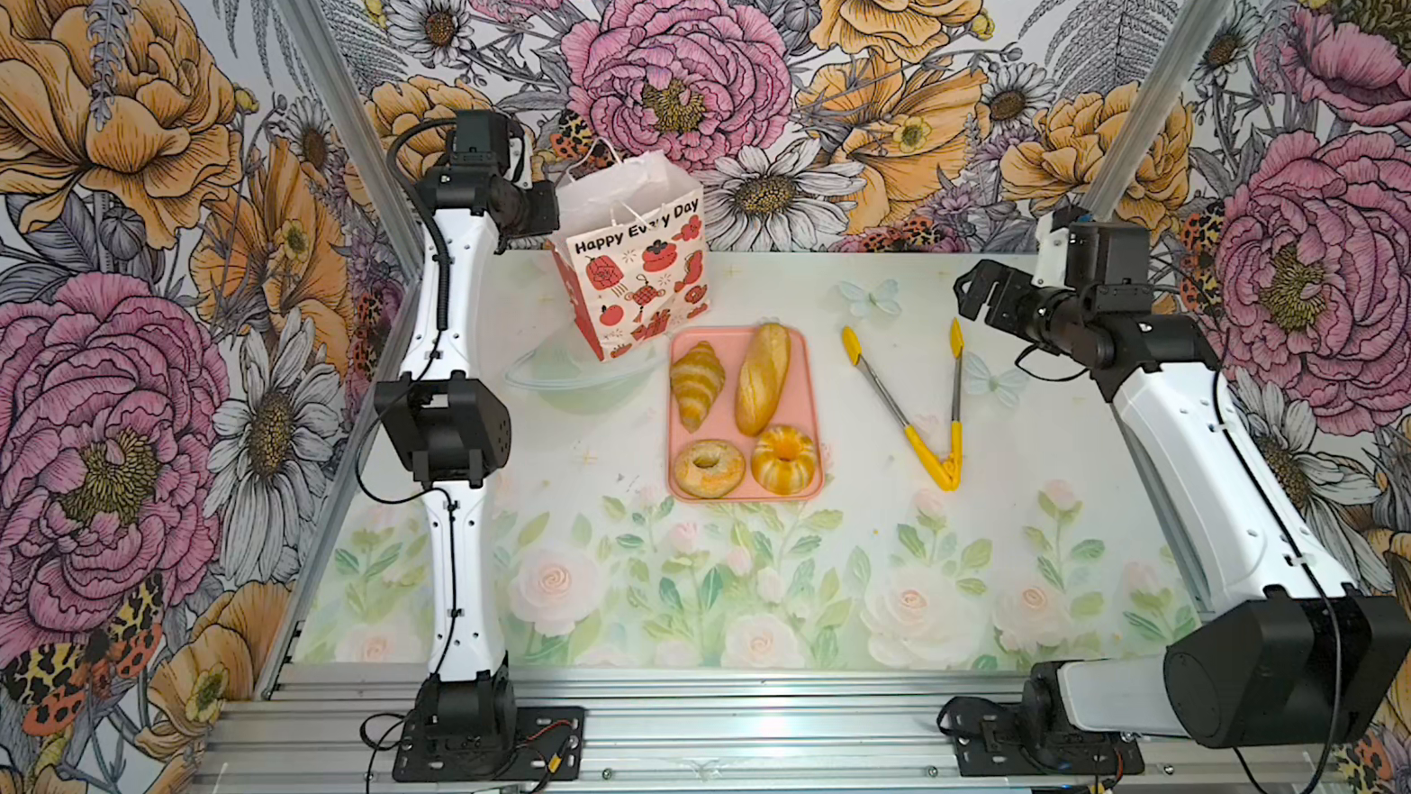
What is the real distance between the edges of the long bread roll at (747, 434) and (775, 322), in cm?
19.0
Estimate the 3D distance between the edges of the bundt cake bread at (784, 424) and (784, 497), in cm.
10.0
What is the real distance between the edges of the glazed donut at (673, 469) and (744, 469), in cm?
9.7
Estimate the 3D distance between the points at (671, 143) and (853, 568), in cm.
68.2
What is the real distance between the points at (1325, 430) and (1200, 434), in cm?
43.1
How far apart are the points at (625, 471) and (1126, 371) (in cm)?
64.6
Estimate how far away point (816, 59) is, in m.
0.987
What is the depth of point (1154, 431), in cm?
51.6
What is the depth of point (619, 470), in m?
0.968
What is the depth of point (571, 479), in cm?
96.5
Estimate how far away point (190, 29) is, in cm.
73.4
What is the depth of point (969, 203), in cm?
119.6
